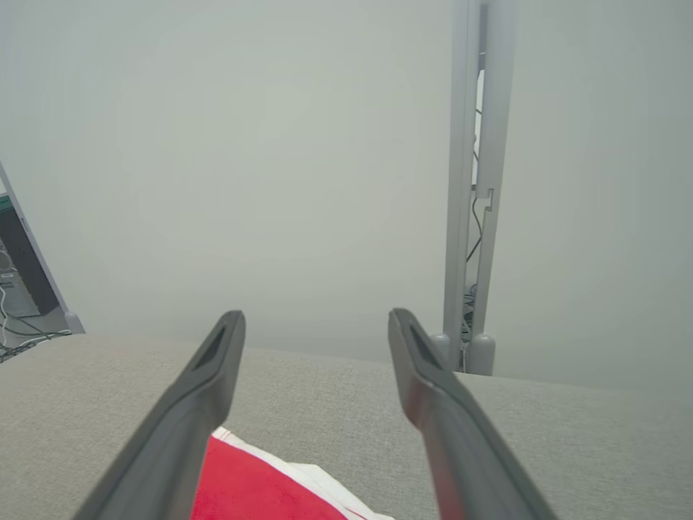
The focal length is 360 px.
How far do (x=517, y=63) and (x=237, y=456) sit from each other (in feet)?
1.88

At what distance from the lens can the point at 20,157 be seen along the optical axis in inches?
27.65

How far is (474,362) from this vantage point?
2.081 feet

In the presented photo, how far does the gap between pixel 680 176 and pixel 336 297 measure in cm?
51.4

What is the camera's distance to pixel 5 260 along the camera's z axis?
1.11 meters

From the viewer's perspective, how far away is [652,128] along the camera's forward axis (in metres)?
0.49

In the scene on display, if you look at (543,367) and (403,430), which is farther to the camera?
(543,367)

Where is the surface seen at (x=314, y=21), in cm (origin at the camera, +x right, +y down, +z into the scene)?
(-4.9, -34.9, 54.1)

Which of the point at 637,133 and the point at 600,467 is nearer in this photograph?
the point at 600,467

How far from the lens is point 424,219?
1.952ft

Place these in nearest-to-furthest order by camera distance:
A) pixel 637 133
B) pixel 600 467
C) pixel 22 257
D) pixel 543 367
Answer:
1. pixel 600 467
2. pixel 637 133
3. pixel 543 367
4. pixel 22 257

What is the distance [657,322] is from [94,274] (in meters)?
1.10

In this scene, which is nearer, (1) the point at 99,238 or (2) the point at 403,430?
(2) the point at 403,430

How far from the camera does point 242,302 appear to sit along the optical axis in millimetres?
722

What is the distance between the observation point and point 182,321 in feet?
2.56

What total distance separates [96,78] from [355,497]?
786 millimetres

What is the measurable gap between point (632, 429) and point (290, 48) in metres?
0.62

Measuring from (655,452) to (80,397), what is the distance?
1.806 ft

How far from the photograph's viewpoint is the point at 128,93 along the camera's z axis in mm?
626

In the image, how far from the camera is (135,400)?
1.199ft

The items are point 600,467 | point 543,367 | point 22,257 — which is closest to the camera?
point 600,467

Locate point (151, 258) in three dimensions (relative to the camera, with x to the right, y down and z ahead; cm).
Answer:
(-42.9, -0.5, 74.2)

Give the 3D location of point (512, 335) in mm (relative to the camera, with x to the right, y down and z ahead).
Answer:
(282, 130, 626)
